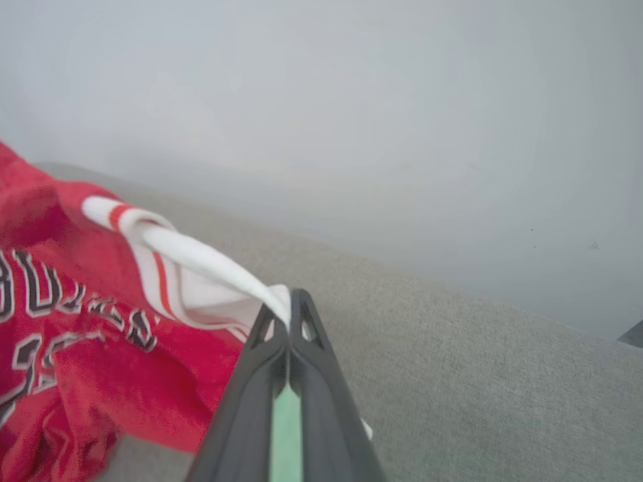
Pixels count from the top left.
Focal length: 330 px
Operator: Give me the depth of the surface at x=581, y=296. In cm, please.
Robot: 45.9
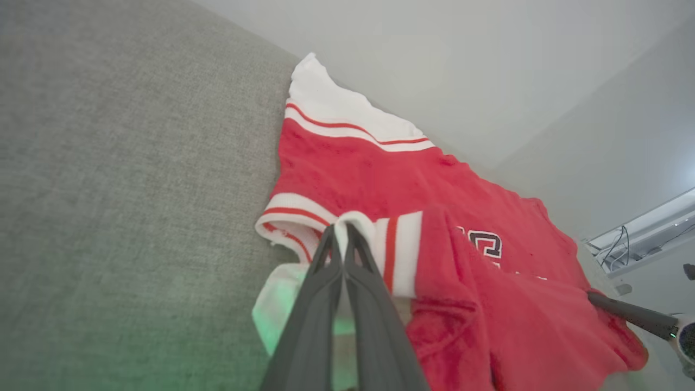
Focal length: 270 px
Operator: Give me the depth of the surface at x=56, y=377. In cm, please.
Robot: 6.8
